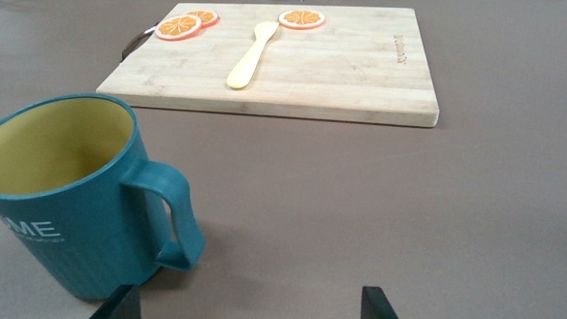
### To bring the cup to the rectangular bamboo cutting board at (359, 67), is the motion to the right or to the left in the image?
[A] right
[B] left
A

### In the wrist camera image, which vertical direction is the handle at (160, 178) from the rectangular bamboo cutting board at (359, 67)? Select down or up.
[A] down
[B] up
A

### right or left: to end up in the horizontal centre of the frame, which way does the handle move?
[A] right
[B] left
A

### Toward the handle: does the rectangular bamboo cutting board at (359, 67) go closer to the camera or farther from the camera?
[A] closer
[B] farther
A

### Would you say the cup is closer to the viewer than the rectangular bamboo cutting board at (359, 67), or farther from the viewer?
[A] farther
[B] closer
B

